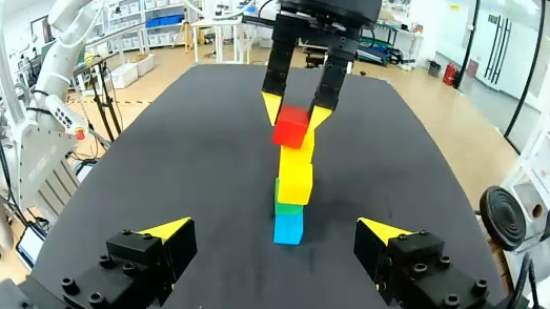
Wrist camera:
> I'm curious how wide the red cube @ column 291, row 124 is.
Maybe 1.2 in.
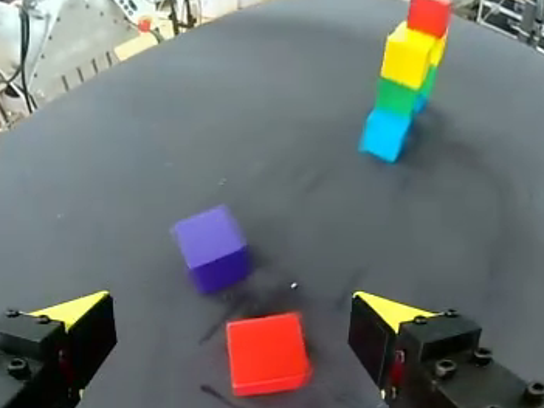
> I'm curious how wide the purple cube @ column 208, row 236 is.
Maybe 1.2 in.
